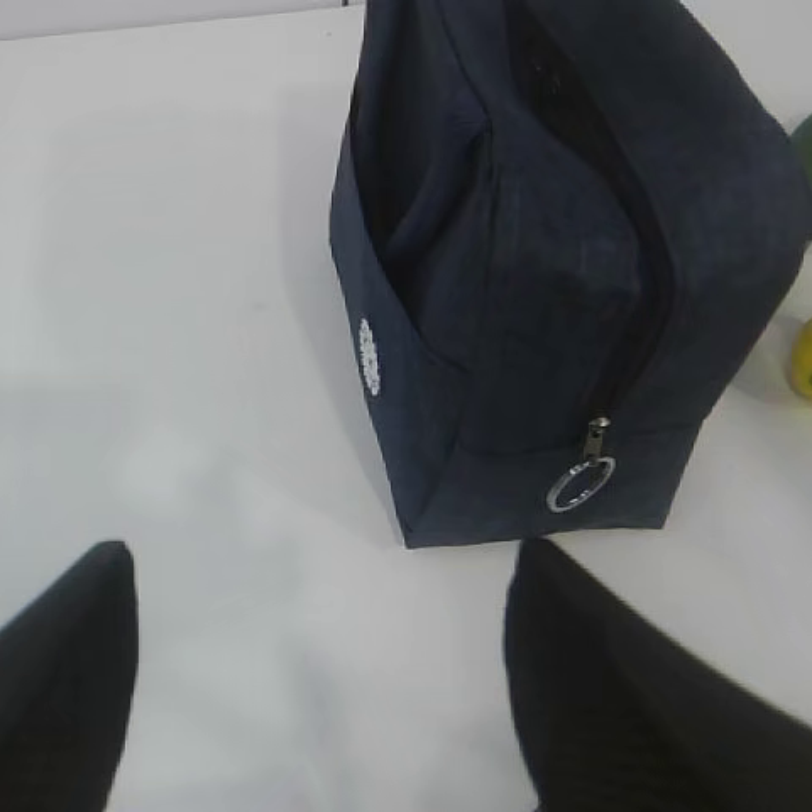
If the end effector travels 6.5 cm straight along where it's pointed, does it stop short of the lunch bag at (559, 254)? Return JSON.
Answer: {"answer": true}
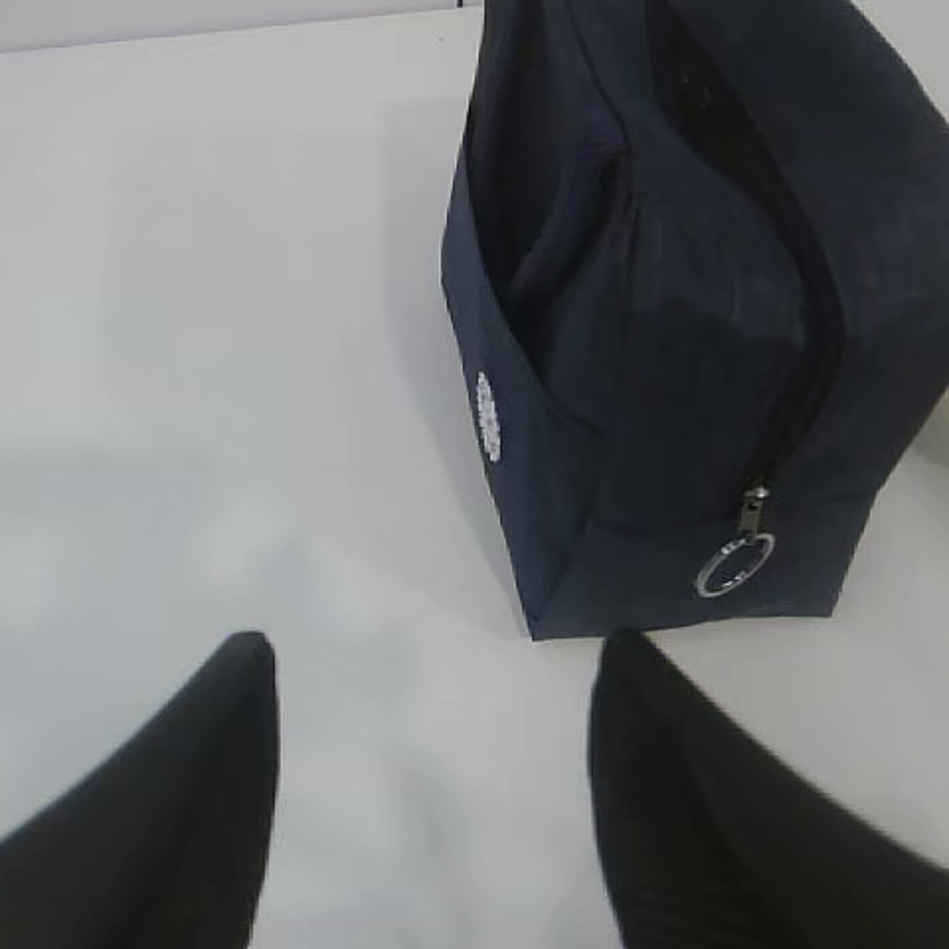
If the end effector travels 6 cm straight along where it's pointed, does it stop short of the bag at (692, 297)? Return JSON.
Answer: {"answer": true}
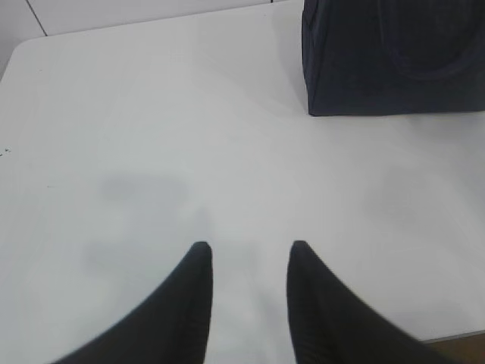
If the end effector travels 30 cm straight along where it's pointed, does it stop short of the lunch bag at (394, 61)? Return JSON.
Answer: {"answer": false}
